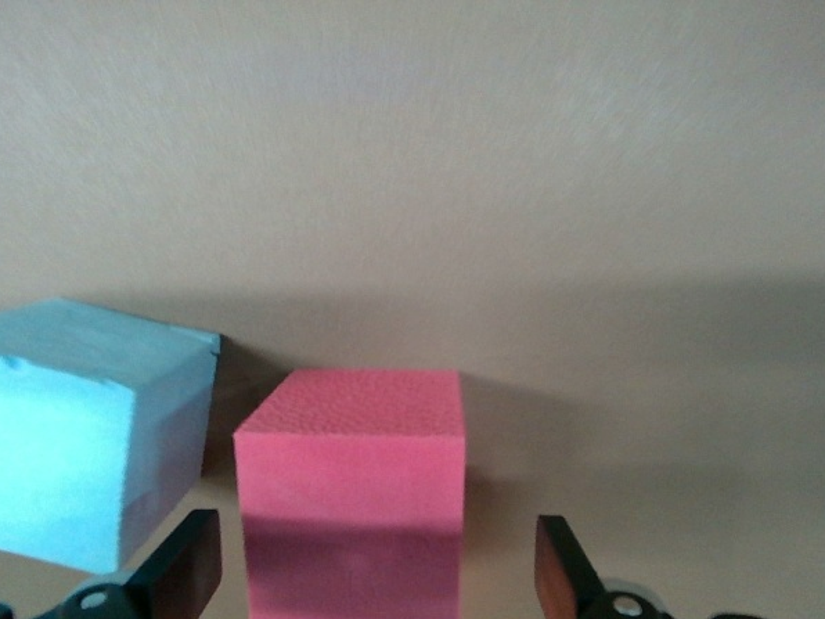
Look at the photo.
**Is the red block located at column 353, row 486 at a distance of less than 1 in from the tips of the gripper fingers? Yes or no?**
no

